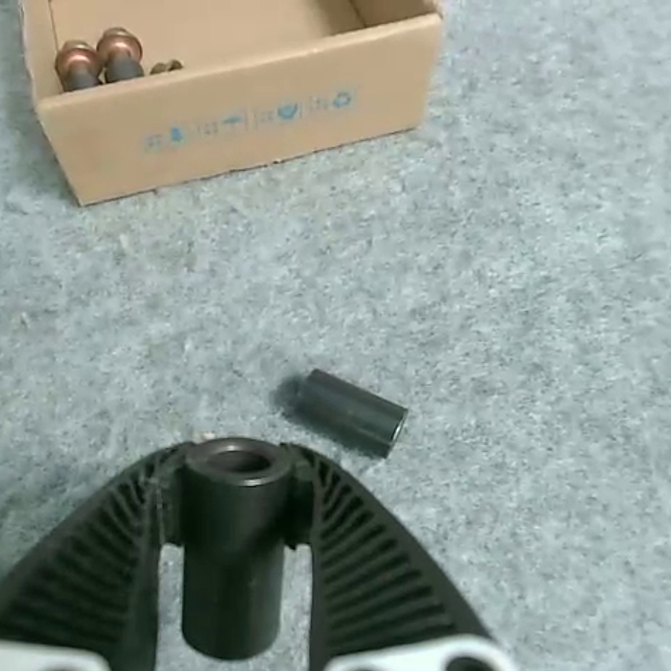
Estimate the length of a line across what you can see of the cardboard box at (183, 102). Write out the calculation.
Real span: about 15.4 cm
Endpoints: (33, 102), (425, 102)
Span in pixels = 425 - 33 = 392 px
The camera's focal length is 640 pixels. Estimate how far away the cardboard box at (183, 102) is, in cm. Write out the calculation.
Distance = focal length * real span / span in pixels = 640 * 15.4 / 392 = 25.1 cm
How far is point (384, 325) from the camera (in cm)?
23.1
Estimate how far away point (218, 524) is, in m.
0.112
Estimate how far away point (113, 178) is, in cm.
25.6
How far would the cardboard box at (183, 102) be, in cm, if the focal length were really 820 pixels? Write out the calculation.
Distance = focal length * real span / span in pixels = 820 * 15.4 / 392 = 32.2 cm
